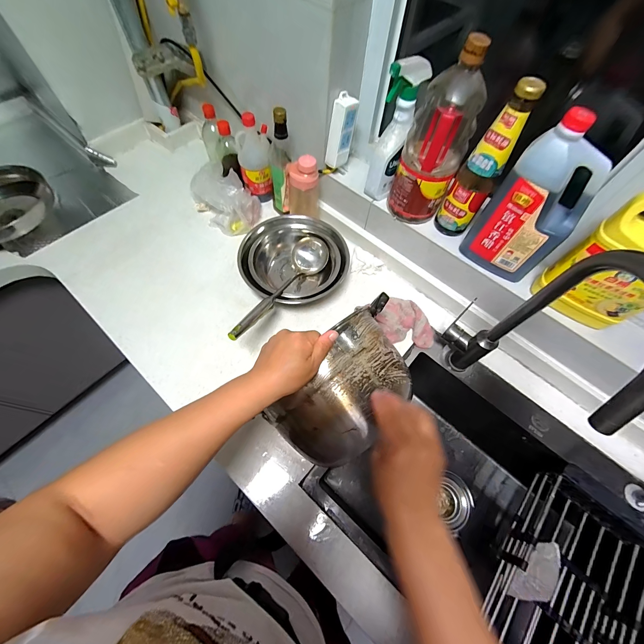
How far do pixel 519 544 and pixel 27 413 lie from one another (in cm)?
159.3

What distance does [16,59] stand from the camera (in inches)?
30.83

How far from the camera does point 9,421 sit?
3.479 ft

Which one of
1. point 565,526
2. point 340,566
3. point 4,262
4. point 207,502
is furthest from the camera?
point 207,502

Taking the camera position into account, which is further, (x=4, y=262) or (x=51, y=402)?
(x=51, y=402)

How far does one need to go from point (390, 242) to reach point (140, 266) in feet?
2.14

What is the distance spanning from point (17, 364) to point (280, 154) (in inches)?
43.17

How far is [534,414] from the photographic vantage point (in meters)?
0.59

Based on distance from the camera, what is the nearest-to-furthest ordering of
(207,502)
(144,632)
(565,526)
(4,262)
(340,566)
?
(144,632) → (340,566) → (565,526) → (4,262) → (207,502)

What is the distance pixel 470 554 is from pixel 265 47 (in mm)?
1333

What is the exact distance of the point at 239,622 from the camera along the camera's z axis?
9.57 inches

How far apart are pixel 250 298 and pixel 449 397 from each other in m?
0.62

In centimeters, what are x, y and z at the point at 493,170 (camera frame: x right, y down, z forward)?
(29.3, -25.9, 48.8)

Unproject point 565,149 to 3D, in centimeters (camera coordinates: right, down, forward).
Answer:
(34.7, -24.6, 40.8)

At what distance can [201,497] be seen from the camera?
1038 millimetres

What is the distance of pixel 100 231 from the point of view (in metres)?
0.75

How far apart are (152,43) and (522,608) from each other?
1.50m

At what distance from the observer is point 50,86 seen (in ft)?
2.27

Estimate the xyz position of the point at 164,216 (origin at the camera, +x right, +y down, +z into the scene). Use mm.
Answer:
(-419, -281, 762)

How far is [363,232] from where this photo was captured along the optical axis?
741 mm

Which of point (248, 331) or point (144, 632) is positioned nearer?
point (144, 632)

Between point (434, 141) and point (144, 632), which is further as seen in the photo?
point (434, 141)

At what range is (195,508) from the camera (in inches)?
40.25
